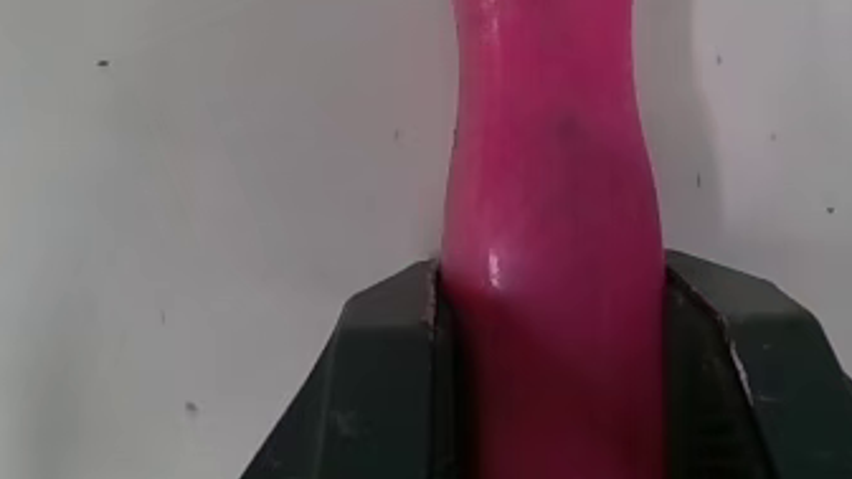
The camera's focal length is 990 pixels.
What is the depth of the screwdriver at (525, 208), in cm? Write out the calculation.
Real size ≈ 1.9 cm
Endpoints: (445, 211), (656, 205)
Size in pixels = √((656 − 445)² + (211 − 205)²) = 211 px
Depth = focal length × real size ÷ size in pixels = 990 × 1.9 ÷ 211 = 8.9 cm
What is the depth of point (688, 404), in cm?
8.3
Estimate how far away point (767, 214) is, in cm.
10.1
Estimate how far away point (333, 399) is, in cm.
7.1
